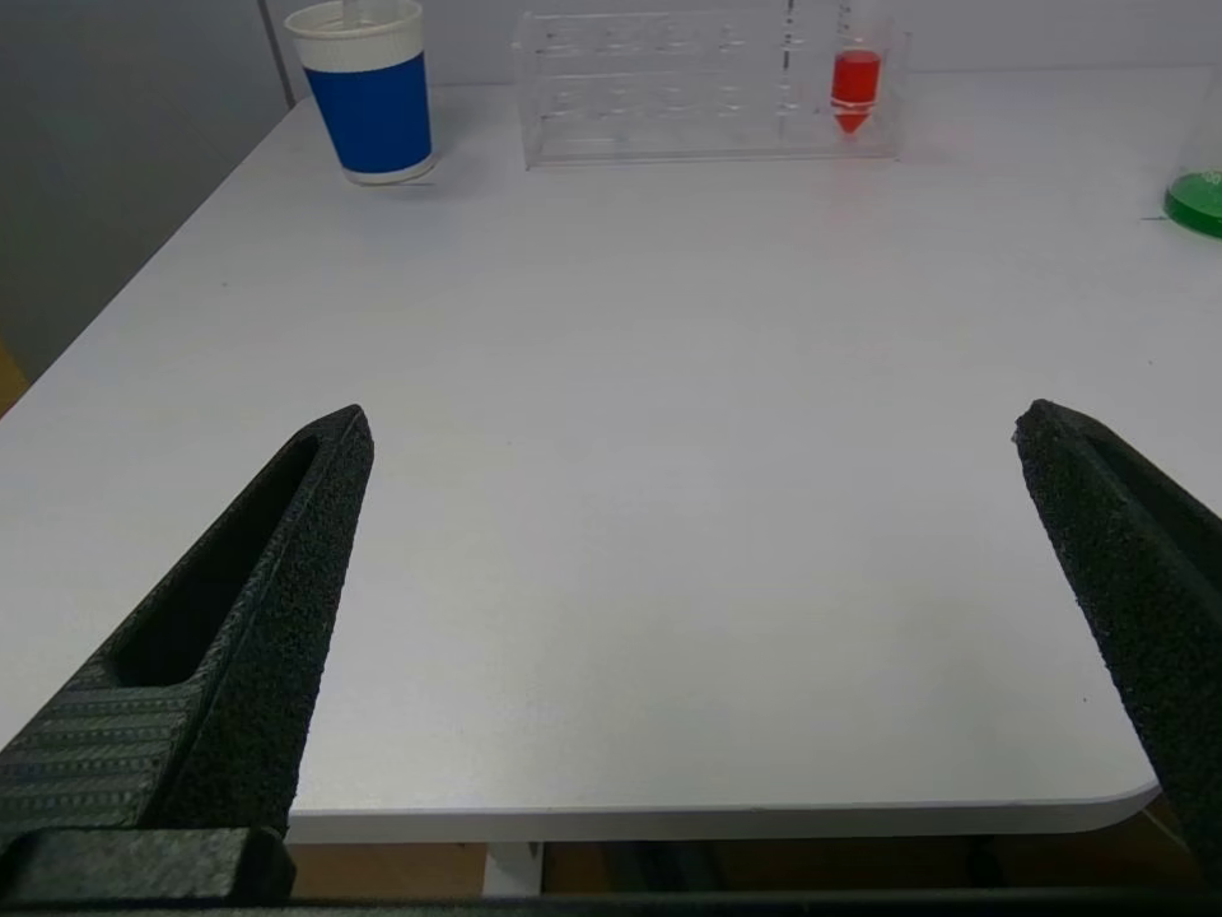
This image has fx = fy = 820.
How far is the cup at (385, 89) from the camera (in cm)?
49.9
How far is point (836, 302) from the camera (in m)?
0.40
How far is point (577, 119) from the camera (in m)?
0.56
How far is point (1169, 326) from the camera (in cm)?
37.4
